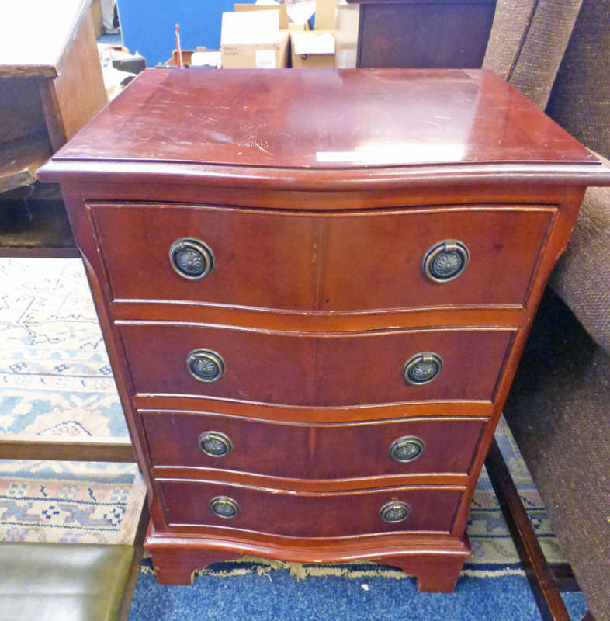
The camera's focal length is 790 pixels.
Edge to edge, the brass ring pull handle at (445, 261) spans 0.043m.
The actual length of the serpentine drawer front at (322, 254) is close to 0.378m.
A straight line from the brass ring pull handle at (445, 261) to the serpentine drawer front at (322, 254) would be 0.108m long.
